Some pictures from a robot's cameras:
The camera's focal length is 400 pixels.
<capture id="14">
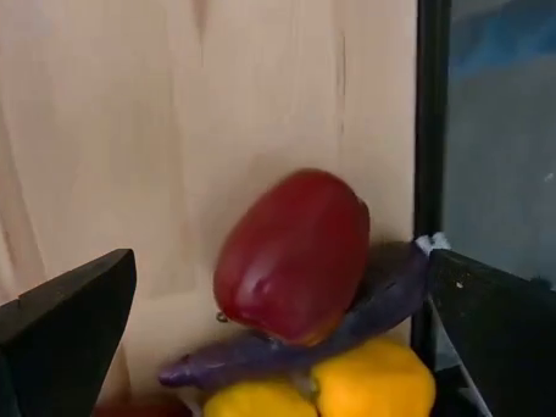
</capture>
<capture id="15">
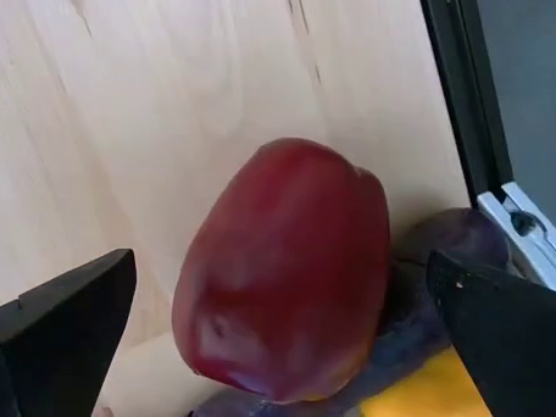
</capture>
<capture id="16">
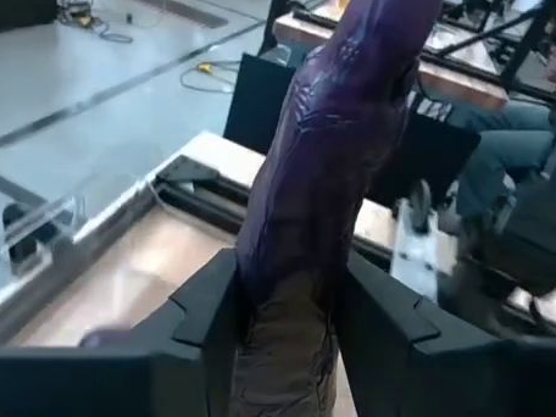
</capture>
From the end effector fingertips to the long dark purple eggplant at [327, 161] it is 42mm.
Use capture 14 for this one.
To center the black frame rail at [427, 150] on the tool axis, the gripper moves 98mm right and 2mm up.
